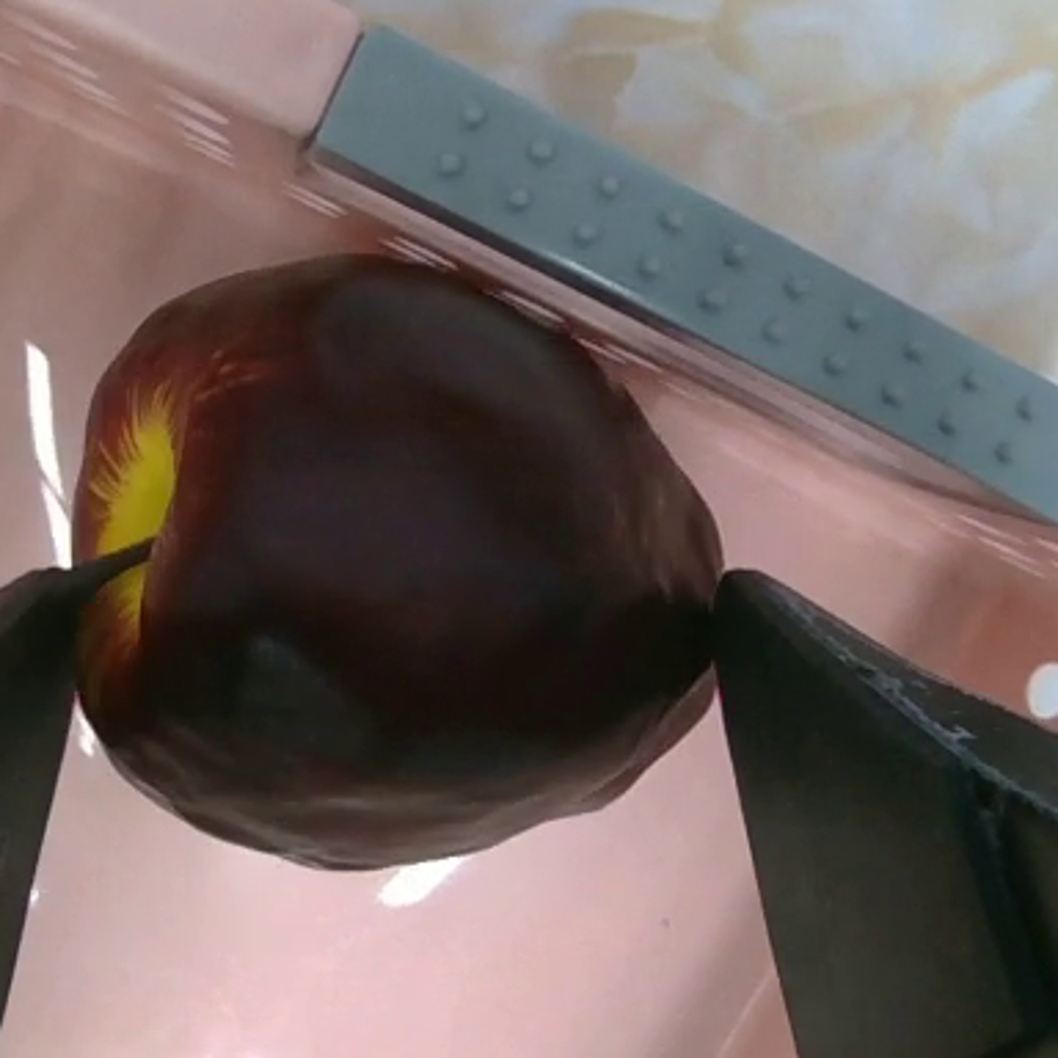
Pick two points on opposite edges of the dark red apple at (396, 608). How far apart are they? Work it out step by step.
Physical size: about 6.7 cm
Edges: (396, 257), (396, 866)
Size in pixels = 866 - 257 = 609 px
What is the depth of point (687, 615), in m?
0.134
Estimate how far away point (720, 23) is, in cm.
18.1
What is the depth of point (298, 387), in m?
0.123
